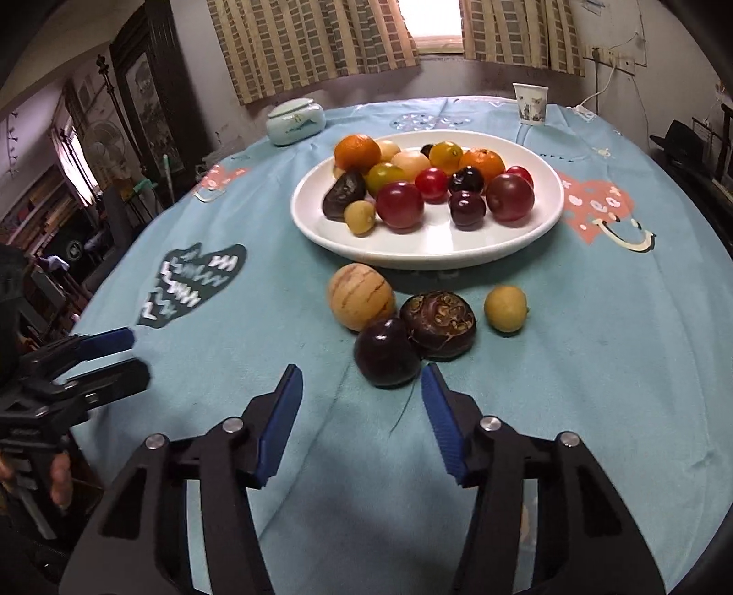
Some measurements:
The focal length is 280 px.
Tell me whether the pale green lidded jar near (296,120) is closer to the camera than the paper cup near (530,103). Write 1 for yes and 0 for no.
0
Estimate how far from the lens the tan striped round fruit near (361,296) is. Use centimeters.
It's roughly 15.1 cm from the lens.
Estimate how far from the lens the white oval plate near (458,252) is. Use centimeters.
15.4 cm from the camera.
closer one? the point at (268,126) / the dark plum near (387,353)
The dark plum near (387,353), I think.
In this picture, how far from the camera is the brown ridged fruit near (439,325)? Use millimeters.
I'd say 142 mm.
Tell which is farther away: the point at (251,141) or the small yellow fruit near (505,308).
It's the point at (251,141).
